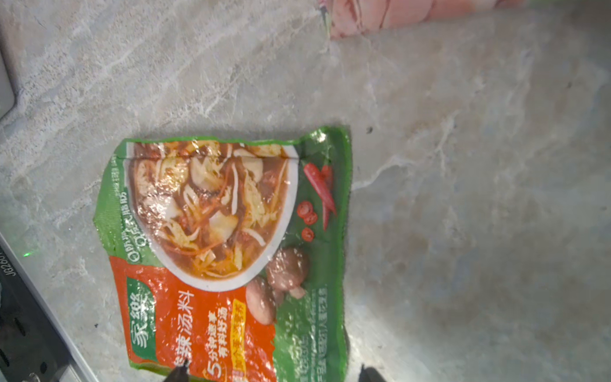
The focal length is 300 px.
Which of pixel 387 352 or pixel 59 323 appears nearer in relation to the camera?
pixel 387 352

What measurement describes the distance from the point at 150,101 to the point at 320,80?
9.4 centimetres

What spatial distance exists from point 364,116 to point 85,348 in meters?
0.229

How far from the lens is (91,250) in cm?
17.6

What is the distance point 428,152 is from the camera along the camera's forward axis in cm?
11.8

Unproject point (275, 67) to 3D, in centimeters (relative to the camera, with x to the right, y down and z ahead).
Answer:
(-1.4, -5.1, 13.5)

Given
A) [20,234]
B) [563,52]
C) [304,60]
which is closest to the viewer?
[563,52]

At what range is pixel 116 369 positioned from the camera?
177 millimetres

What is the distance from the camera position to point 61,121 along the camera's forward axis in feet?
0.586

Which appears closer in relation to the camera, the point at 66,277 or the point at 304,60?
the point at 304,60

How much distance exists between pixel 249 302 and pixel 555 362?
0.115 m

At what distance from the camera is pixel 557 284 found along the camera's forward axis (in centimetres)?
10.8

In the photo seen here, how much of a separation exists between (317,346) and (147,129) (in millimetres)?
137

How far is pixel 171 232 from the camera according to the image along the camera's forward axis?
142 millimetres

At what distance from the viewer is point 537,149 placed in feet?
0.357

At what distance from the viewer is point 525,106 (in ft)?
0.359

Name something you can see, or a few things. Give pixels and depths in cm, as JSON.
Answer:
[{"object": "green-and-orange glossy noodle-picture packet", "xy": [231, 262], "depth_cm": 13.1}, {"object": "grey marble-look tabletop", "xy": [513, 226], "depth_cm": 11.1}]

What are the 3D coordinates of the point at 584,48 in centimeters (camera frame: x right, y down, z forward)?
(8.5, -4.0, 10.5)
